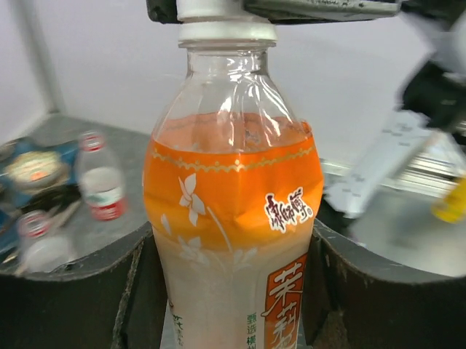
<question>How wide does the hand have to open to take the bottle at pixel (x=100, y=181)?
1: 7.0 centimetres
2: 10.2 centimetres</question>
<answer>1</answer>
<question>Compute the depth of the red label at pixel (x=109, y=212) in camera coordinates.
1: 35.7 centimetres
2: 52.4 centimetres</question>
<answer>2</answer>
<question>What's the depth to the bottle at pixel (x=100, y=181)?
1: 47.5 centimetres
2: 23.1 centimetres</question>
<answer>1</answer>
